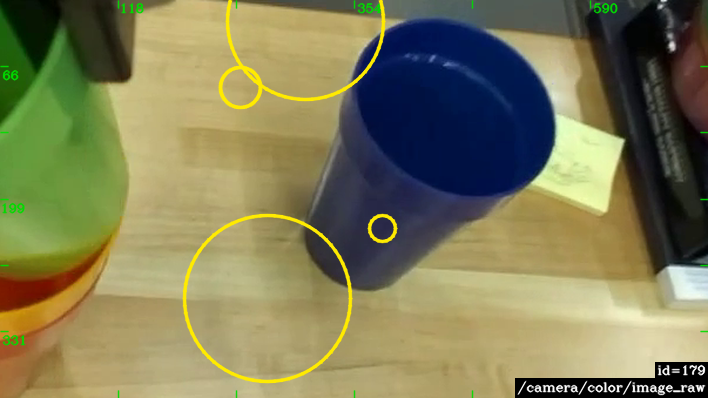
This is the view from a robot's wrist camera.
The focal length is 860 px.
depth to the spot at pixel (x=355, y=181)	383 millimetres.
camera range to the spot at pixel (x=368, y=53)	370 millimetres.
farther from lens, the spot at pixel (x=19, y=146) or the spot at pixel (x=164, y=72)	The spot at pixel (x=164, y=72).
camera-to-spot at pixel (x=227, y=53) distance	528 millimetres.
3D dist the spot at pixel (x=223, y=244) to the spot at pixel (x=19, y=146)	331 millimetres.
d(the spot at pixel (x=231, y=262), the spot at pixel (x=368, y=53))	159 millimetres.
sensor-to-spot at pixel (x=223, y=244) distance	475 millimetres.
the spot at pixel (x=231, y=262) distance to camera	473 millimetres.
